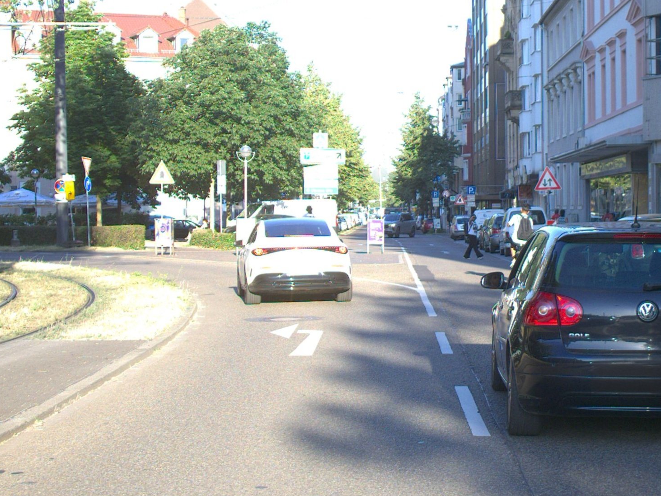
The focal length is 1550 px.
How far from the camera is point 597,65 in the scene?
67452mm

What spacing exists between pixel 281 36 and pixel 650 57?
95.0 feet

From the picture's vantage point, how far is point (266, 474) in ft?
30.0

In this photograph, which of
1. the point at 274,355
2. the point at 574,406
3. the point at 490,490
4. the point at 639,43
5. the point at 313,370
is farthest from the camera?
the point at 639,43

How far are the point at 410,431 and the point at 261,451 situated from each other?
1370mm

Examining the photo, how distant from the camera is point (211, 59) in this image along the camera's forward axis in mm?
68918

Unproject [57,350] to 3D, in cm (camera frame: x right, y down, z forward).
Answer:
(-298, 111, 1698)

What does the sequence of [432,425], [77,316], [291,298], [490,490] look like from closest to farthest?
[490,490], [432,425], [77,316], [291,298]

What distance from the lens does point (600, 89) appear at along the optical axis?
66.4 metres

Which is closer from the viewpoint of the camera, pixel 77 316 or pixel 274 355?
pixel 274 355

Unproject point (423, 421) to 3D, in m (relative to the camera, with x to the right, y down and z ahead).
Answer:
(0.69, 1.27, 11.47)

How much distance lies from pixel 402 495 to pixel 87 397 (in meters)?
5.08

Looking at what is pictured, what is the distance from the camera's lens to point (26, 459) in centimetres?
981

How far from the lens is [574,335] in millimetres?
9597

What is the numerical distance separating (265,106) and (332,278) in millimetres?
43837

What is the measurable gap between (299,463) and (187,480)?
85 cm

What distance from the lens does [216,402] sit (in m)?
12.9

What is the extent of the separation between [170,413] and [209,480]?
3.22 m

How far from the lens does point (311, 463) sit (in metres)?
9.59

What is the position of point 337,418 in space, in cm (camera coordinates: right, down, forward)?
(5, 128, 1169)

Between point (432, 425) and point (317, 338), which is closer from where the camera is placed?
point (432, 425)

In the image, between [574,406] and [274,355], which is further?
[274,355]

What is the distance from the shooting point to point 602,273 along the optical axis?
9667mm
